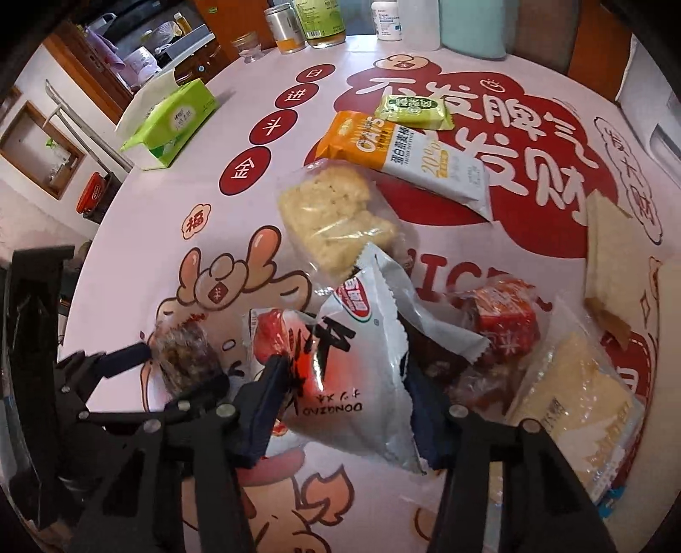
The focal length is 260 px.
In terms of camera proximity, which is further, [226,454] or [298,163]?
[298,163]

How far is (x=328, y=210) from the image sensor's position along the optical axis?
0.144m

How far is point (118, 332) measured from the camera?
7.67 inches

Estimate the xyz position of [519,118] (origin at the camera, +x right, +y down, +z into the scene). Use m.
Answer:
(0.183, -0.179, 0.175)

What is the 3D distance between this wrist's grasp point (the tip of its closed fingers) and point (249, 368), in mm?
67

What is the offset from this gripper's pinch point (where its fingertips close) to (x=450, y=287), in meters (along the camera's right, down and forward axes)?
(0.063, -0.040, 0.016)

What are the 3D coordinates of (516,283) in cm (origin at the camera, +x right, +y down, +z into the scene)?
(9.5, -0.5, 11.8)

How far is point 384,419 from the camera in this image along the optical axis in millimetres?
90

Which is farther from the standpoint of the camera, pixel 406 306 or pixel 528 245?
pixel 528 245

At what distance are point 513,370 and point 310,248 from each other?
0.127 metres

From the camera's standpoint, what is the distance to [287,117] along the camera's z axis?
228 mm

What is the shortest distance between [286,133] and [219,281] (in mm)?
158

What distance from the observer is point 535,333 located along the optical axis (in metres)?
0.103

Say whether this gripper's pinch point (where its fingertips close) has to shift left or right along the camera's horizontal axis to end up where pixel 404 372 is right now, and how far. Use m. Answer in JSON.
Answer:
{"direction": "right", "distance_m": 0.023}

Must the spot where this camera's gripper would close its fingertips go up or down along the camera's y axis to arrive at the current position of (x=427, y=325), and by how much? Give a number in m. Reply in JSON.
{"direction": "up", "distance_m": 0.022}

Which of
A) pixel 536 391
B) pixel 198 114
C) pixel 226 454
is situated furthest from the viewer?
pixel 198 114

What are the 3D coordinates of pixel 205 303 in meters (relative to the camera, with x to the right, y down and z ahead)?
(-0.102, 0.008, 0.177)

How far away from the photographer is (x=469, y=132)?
0.178m

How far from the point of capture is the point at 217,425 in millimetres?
66

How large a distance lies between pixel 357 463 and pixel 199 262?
187mm

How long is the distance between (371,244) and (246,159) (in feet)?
0.573

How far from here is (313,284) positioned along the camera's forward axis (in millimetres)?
163

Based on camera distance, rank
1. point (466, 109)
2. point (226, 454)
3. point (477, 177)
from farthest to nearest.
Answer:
point (466, 109) → point (477, 177) → point (226, 454)

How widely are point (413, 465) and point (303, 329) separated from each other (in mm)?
73

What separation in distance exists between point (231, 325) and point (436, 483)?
0.543 feet

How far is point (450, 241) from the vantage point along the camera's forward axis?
0.153 meters

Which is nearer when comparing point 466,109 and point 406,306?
point 406,306
